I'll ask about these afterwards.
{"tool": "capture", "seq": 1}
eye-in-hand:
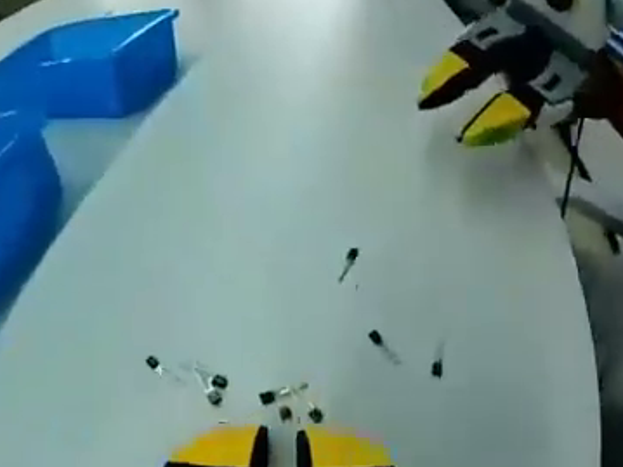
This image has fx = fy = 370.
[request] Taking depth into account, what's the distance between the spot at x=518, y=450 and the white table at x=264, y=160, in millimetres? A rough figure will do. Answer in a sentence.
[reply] The spot at x=518, y=450 and the white table at x=264, y=160 sit about 202 mm from each other.
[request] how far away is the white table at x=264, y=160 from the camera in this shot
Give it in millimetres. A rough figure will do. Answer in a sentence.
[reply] Measured from the camera, the white table at x=264, y=160 is 213 mm away.
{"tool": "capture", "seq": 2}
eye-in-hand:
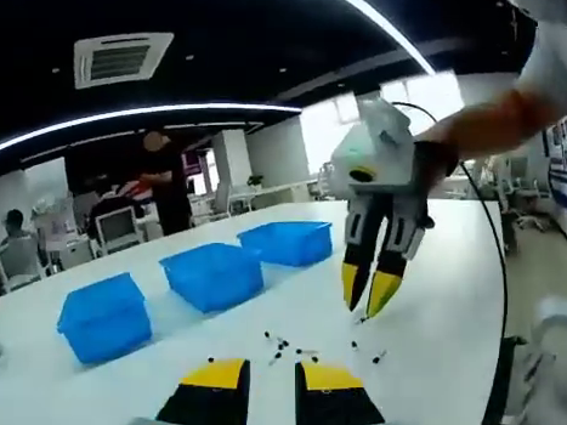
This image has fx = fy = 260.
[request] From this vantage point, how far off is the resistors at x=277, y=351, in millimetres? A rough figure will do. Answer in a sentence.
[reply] The estimated depth of the resistors at x=277, y=351 from the camera is 213 mm.
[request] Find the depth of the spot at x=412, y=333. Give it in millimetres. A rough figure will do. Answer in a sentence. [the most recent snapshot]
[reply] The distance between the camera and the spot at x=412, y=333 comes out to 200 mm.
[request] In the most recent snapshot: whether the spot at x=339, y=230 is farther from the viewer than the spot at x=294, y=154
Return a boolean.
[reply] False
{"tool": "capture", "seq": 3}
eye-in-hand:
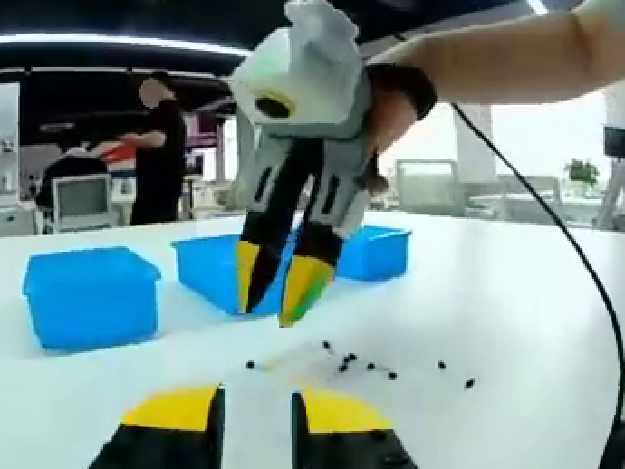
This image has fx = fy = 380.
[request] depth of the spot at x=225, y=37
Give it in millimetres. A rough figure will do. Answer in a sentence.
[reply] The spot at x=225, y=37 appears at a camera distance of 3776 mm.
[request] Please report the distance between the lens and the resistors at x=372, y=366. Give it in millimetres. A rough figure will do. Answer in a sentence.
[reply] The camera sees the resistors at x=372, y=366 at a depth of 253 mm.
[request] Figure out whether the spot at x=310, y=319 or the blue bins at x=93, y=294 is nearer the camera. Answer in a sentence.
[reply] In the depth comparison of the blue bins at x=93, y=294 and the spot at x=310, y=319, the closer one is the blue bins at x=93, y=294.
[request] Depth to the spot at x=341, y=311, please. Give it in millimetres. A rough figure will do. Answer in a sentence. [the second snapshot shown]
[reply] Seen from the camera, the spot at x=341, y=311 lies at a depth of 267 mm.
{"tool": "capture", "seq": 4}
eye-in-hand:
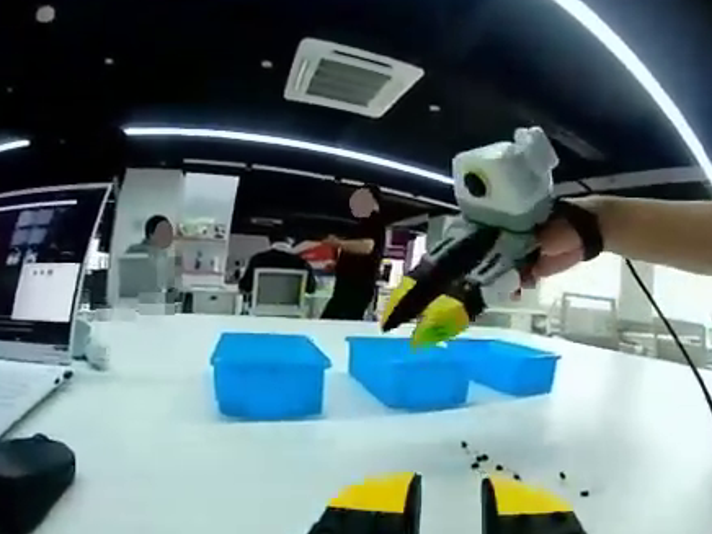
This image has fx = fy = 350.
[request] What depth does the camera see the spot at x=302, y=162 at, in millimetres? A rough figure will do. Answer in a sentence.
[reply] From the viewpoint of this photo, the spot at x=302, y=162 is 4795 mm away.
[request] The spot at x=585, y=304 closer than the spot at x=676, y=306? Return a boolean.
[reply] True
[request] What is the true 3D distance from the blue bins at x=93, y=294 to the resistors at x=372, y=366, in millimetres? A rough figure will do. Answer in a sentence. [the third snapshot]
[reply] Measured in 3D, the distance from the blue bins at x=93, y=294 to the resistors at x=372, y=366 is 219 mm.
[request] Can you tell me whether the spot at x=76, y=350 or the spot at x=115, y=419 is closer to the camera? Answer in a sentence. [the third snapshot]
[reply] Measured from the camera, the closer of the spot at x=76, y=350 and the spot at x=115, y=419 is the spot at x=115, y=419.
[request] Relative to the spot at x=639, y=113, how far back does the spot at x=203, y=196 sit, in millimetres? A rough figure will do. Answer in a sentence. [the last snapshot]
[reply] From the viewpoint, the spot at x=203, y=196 is farther than the spot at x=639, y=113 by approximately 1867 mm.
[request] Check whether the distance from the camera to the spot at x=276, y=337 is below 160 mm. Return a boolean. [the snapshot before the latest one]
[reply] False
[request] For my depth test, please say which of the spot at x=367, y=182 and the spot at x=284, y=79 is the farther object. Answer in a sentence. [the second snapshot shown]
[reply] Depth comparison of the spot at x=367, y=182 and the spot at x=284, y=79: the farther is the spot at x=284, y=79.
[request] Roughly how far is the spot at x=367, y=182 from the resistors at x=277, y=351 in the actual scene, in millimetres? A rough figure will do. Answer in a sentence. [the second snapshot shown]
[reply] The Euclidean distance from the spot at x=367, y=182 to the resistors at x=277, y=351 measures 179 mm.
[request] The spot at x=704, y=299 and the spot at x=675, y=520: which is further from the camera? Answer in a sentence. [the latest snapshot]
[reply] Comparing how far the spot at x=704, y=299 and the spot at x=675, y=520 are from the camera, the farther is the spot at x=704, y=299.
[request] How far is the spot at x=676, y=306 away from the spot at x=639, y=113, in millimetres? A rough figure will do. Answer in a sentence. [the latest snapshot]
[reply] The vector from the spot at x=676, y=306 to the spot at x=639, y=113 has a length of 2652 mm.
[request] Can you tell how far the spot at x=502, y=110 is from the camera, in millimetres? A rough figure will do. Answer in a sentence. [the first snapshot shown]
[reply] The range from the camera to the spot at x=502, y=110 is 183 mm.
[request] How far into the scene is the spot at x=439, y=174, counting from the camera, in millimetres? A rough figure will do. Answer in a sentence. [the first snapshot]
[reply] The spot at x=439, y=174 sits 222 mm from the camera.
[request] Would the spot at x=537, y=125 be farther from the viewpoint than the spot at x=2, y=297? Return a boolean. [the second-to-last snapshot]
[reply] True
